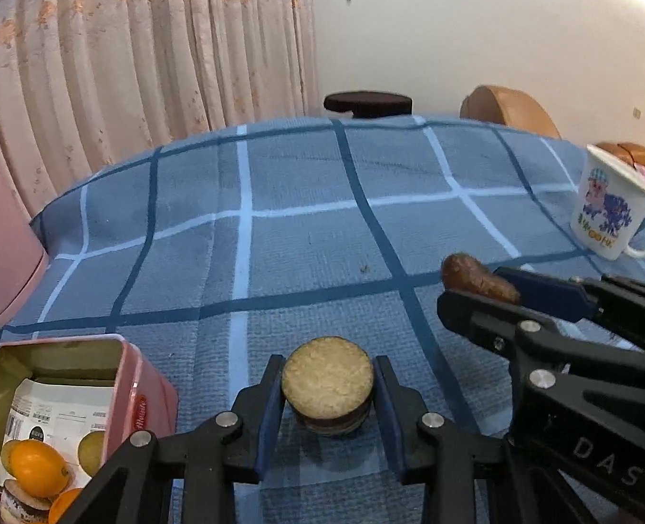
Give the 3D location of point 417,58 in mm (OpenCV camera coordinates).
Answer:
(740, -1644, 1842)

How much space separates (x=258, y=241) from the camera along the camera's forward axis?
0.733ft

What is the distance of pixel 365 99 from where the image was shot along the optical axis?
1.75 m

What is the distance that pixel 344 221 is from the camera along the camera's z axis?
241 millimetres

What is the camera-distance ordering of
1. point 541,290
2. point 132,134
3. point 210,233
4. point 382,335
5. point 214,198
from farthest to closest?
point 132,134 → point 214,198 → point 210,233 → point 382,335 → point 541,290

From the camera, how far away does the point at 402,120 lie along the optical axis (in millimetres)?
313

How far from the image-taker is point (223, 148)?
285 millimetres

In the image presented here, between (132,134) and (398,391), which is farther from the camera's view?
(132,134)

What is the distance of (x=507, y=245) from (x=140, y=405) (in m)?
0.27

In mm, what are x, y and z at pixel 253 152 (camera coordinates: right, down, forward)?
(-71, -114, 284)

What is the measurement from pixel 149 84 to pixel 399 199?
1.18 meters

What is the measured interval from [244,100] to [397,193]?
154.0 centimetres

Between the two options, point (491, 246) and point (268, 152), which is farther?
point (268, 152)

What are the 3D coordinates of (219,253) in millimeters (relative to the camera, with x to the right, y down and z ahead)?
(-79, -8, 217)

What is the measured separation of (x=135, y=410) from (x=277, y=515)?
7.3 cm

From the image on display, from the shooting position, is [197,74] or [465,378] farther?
[197,74]

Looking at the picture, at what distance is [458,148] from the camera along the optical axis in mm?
294

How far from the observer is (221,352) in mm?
150

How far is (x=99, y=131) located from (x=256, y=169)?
943 millimetres

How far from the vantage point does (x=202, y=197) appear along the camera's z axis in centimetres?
26.9

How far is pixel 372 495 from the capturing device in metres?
0.09

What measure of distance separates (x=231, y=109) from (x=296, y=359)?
1.58m

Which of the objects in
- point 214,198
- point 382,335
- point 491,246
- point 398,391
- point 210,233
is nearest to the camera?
point 398,391
